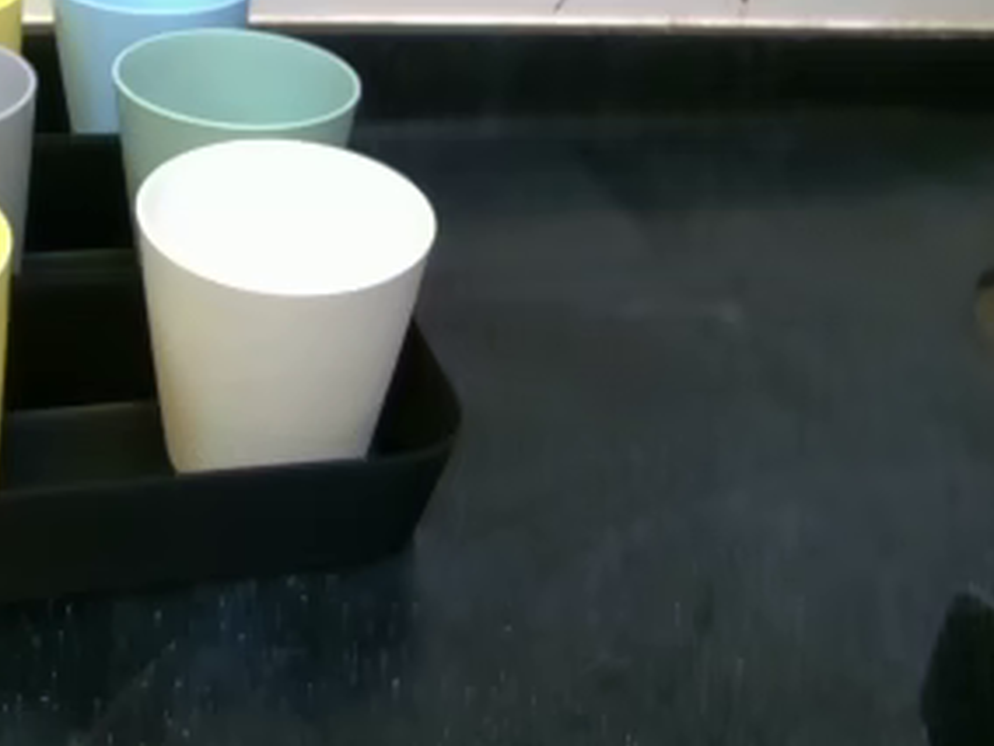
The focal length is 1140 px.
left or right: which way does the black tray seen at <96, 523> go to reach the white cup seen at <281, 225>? right
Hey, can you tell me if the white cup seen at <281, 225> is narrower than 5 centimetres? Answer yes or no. no
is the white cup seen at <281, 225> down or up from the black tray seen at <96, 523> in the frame up
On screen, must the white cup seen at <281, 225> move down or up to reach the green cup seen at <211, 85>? up
